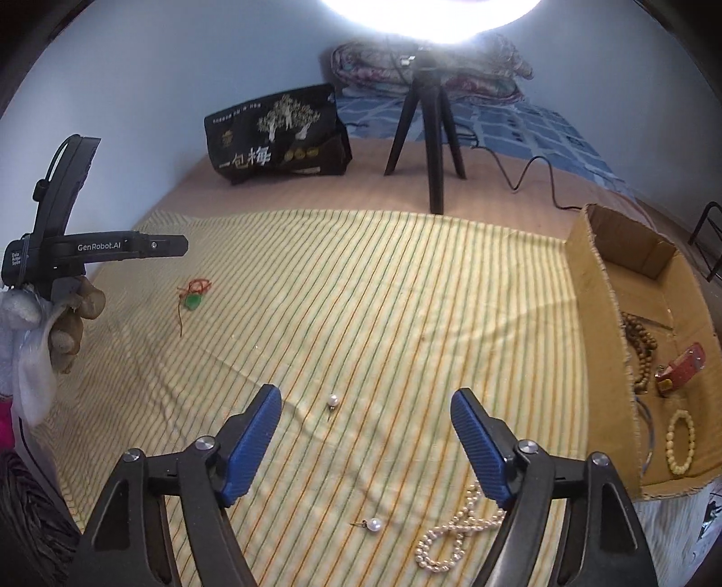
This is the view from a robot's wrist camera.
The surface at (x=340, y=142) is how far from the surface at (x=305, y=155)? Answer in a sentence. The direct distance between the surface at (x=305, y=155) and the surface at (x=340, y=142) works out to 5.4cm.
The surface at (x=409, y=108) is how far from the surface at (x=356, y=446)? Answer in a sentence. The direct distance between the surface at (x=356, y=446) and the surface at (x=409, y=108) works out to 35.3cm.
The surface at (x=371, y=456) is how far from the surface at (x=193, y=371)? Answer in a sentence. The direct distance between the surface at (x=193, y=371) and the surface at (x=371, y=456) works out to 16.2cm.
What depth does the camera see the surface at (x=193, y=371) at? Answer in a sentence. The range from the camera to the surface at (x=193, y=371) is 20.2cm.
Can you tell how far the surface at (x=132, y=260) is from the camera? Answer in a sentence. The camera is separated from the surface at (x=132, y=260) by 31.8cm.
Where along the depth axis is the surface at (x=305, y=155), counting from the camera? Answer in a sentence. In this image, the depth of the surface at (x=305, y=155) is roughly 35.0cm.
